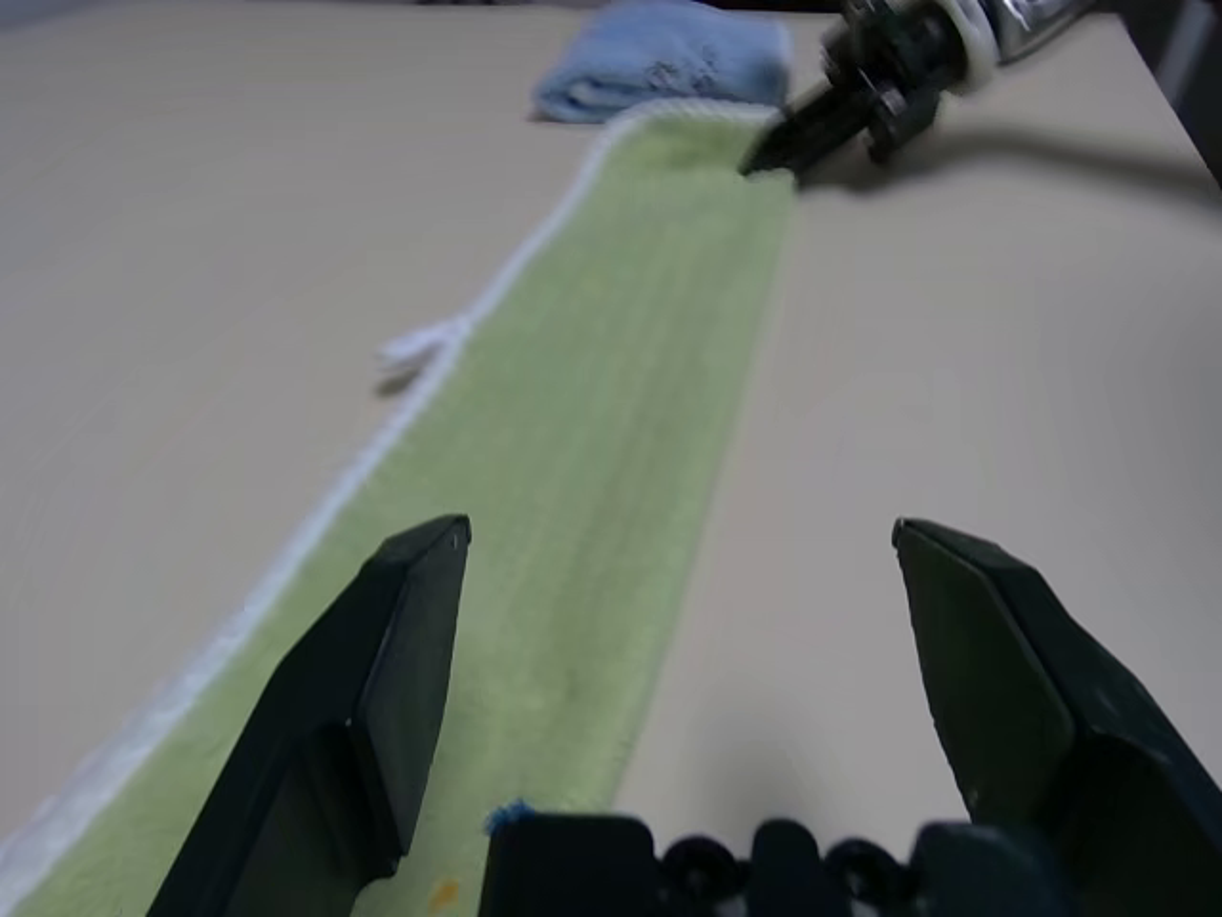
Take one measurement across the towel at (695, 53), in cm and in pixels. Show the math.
Physical size ≈ 16.7 cm
Edge pixels: (557, 66), (787, 46)
Size in the image = √((787 − 557)² + (66 − 46)²) = 231 px
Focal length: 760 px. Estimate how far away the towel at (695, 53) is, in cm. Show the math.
Depth = focal length × physical size / size in the image = 760 × 16.7 / 231 = 54.9 cm
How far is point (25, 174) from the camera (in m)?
0.492
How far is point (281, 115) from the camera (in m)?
0.561
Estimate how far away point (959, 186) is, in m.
0.431
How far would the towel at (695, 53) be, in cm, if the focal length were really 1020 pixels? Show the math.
Depth = focal length × physical size / size in the image = 1020 × 16.7 / 231 = 73.7 cm
